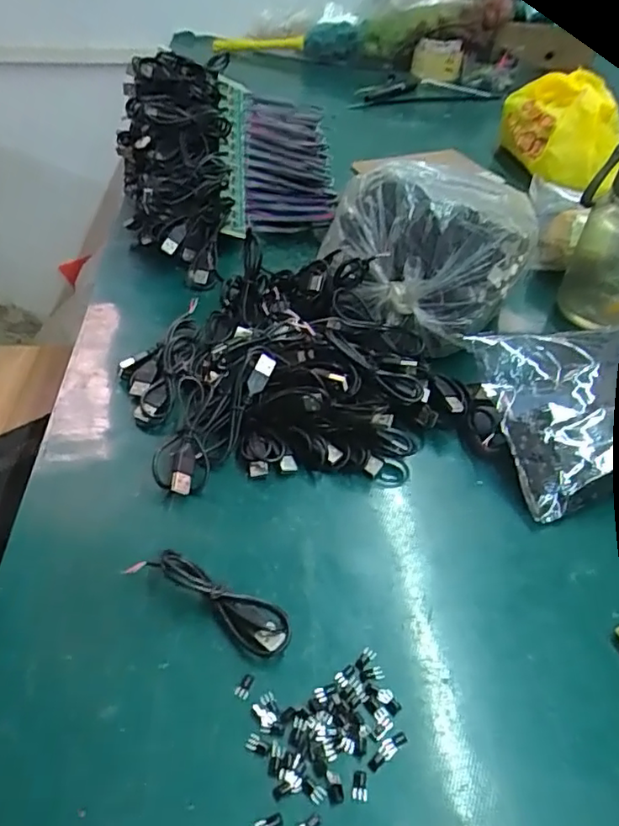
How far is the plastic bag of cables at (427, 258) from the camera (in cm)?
50.5
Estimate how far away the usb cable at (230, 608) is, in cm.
32.7
